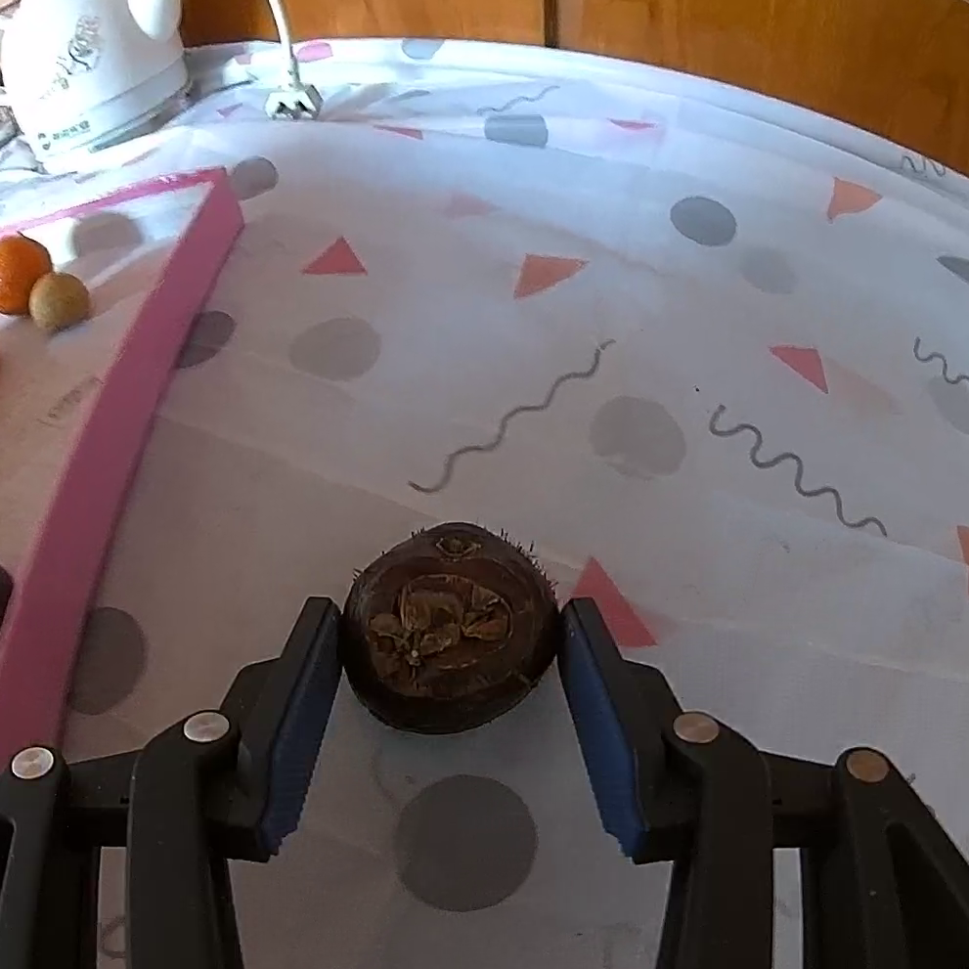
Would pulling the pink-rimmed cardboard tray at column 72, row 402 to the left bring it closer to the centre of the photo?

no

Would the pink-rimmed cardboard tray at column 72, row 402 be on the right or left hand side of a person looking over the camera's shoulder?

left

